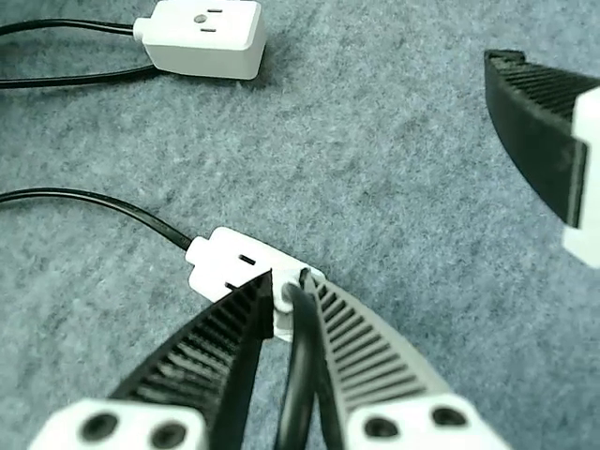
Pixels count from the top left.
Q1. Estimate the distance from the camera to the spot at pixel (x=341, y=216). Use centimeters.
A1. about 16.0 cm

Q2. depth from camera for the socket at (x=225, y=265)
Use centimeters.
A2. about 15.7 cm

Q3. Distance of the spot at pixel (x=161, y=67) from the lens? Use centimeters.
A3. about 17.0 cm

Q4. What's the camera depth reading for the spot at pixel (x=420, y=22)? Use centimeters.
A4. about 16.4 cm

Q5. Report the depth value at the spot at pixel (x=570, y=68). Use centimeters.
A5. about 15.9 cm

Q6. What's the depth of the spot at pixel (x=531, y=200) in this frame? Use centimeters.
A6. about 15.6 cm

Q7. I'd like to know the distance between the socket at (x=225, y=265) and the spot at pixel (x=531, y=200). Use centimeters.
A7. about 11.5 cm

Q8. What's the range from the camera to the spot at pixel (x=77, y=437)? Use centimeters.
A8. about 6.9 cm

